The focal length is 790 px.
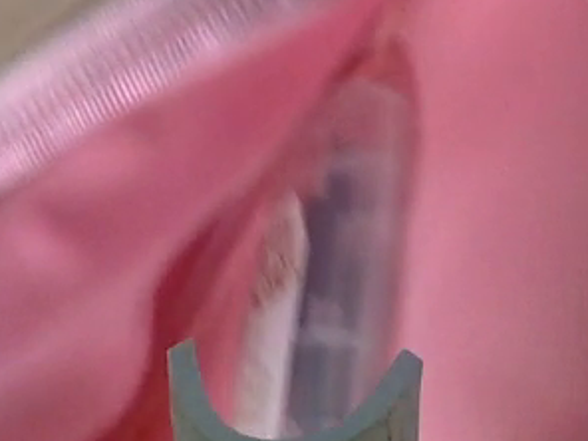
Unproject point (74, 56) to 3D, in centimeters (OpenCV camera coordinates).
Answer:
(-3.0, -2.3, 10.8)

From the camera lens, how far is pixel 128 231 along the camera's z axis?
15.6cm

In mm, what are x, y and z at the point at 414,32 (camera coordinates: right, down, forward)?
(30, -47, 198)

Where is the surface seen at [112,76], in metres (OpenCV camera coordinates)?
(-0.026, -0.020, 0.110)

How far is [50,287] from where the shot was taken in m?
0.147

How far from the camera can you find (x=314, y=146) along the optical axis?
201mm

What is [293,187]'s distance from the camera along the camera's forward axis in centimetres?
19.9

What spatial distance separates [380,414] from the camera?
0.075m

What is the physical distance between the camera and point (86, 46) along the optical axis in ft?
0.354

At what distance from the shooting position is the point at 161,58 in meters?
0.111

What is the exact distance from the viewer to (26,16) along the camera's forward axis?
653 mm

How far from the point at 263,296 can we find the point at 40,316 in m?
0.061

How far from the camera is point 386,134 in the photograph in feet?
0.654
